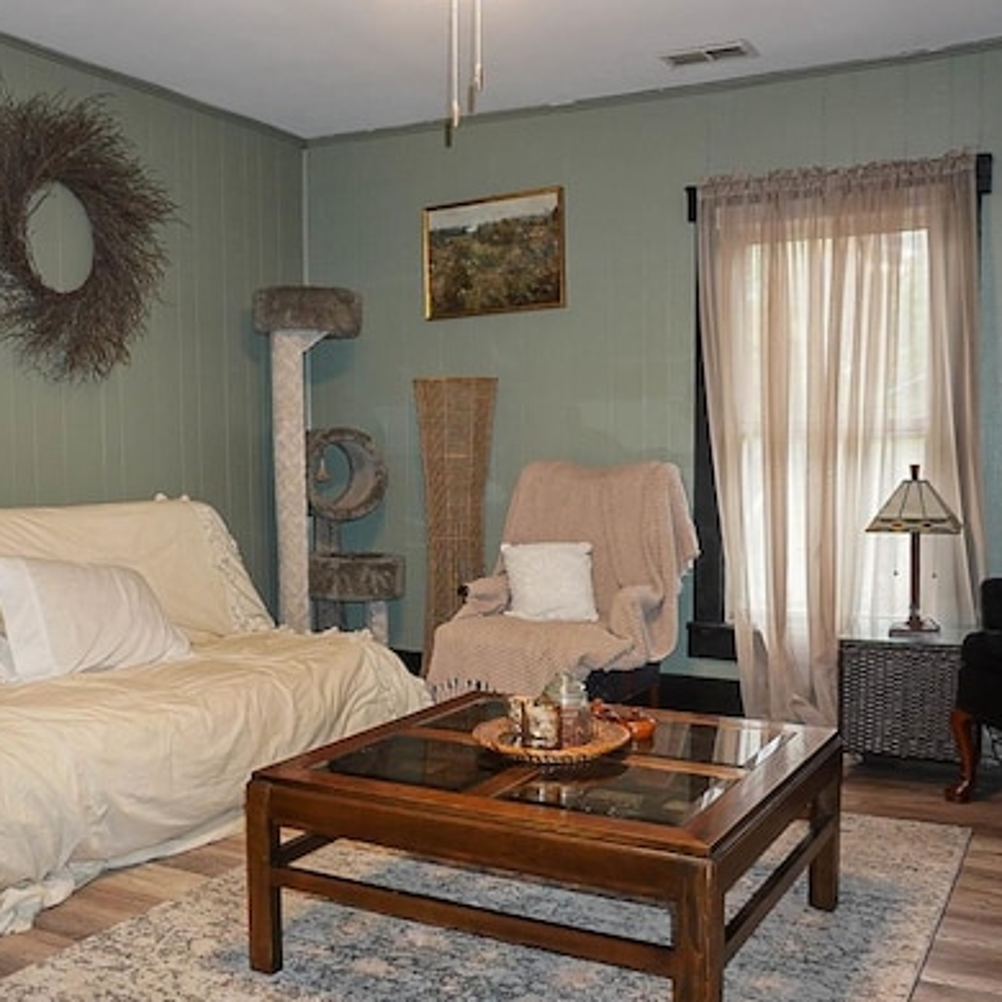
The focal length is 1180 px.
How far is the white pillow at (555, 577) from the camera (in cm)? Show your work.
Edge pixels: (506, 584), (593, 584)
Real size ≈ 31.9 cm
Size in pixels = 593 − 506 = 87 px
Distance from the camera = focal length × real size ÷ size in pixels = 1180 × 31.9 ÷ 87 = 432.7 cm
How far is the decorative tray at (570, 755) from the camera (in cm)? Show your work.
Edge pixels: (472, 737), (630, 740)
Real size ≈ 33.2 cm
Size in pixels = √((630 − 472)² + (740 − 737)²) = 158 px
Distance from the camera = focal length × real size ÷ size in pixels = 1180 × 33.2 ÷ 158 = 247.9 cm
